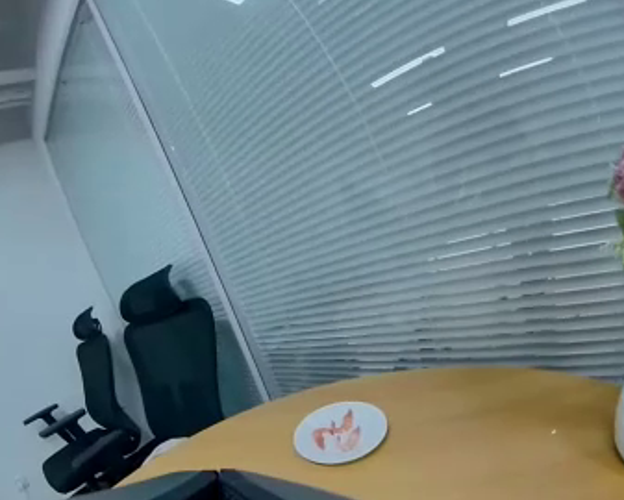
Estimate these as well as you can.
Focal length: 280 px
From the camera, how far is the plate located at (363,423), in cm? 41.4 cm
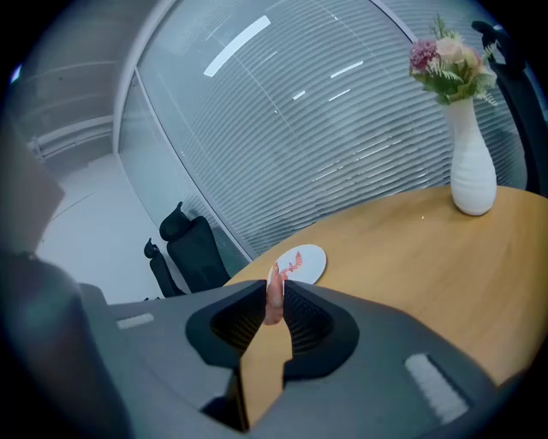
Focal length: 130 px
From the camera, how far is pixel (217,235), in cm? 75.5 cm
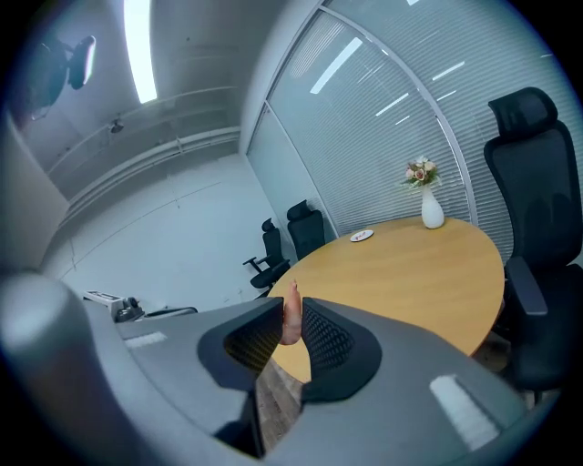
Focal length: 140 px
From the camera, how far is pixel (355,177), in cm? 95.7 cm
